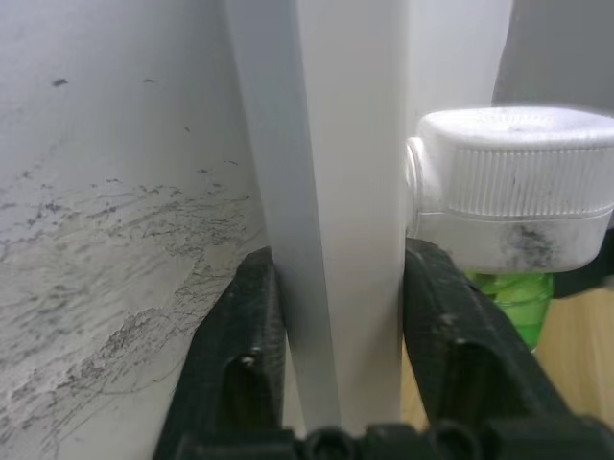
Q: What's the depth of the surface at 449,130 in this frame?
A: 3.5 inches
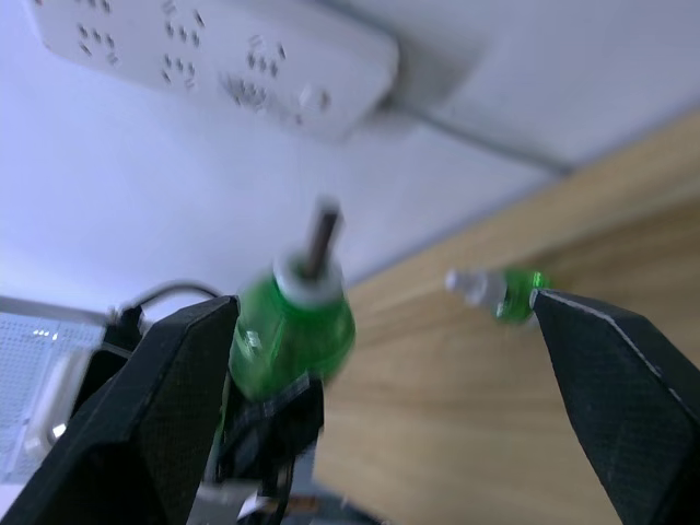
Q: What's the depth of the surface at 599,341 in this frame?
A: 3.0 inches
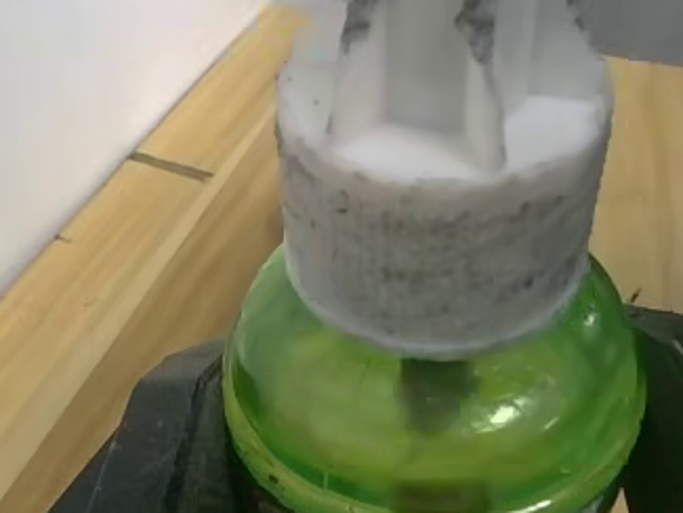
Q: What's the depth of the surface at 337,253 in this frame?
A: 2.5 inches
